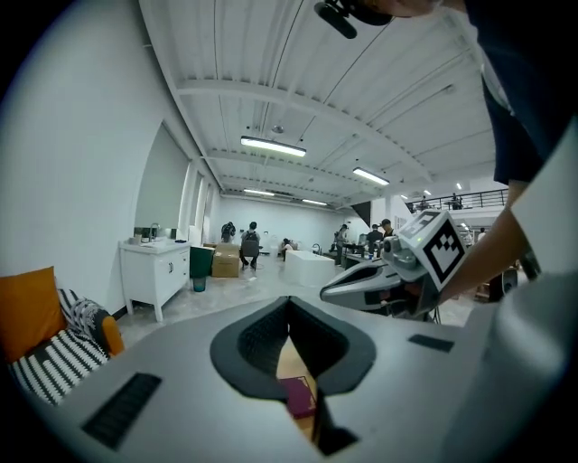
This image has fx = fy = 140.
Depth comparison of pixel column 211, row 201 and pixel column 185, row 140: the farther is pixel column 211, row 201.
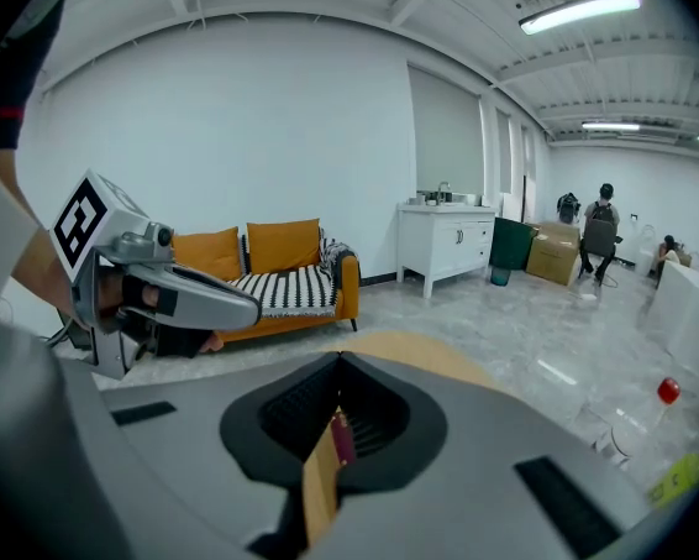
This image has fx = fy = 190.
Depth comparison of pixel column 293, row 221 and pixel column 357, row 202: the farther is pixel column 357, row 202.
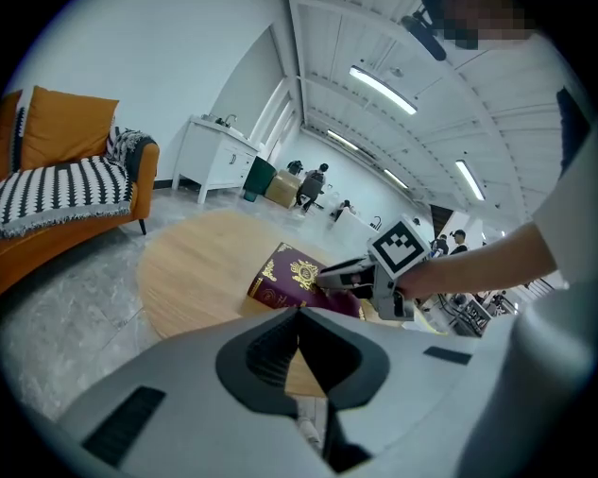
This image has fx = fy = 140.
Depth comparison of pixel column 388, row 170 and the book at column 287, row 277: the farther is pixel column 388, row 170.
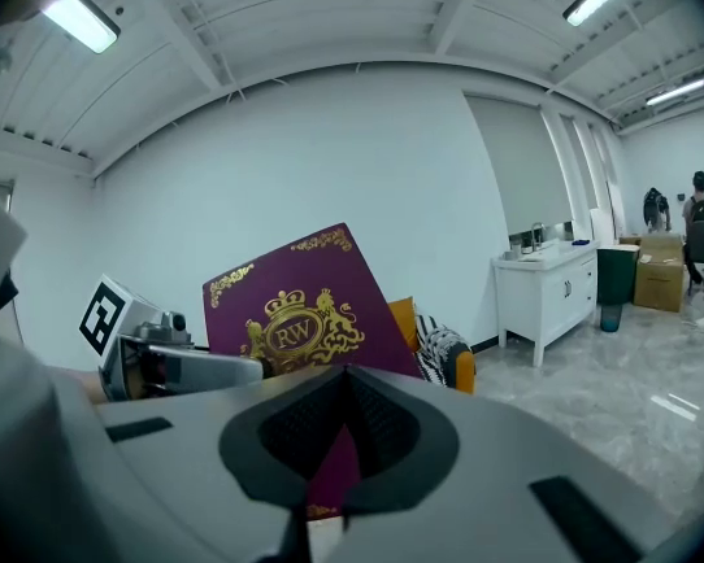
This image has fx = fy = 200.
Depth comparison of pixel column 251, row 105 and the cover at column 295, row 311: the farther is pixel column 251, row 105.
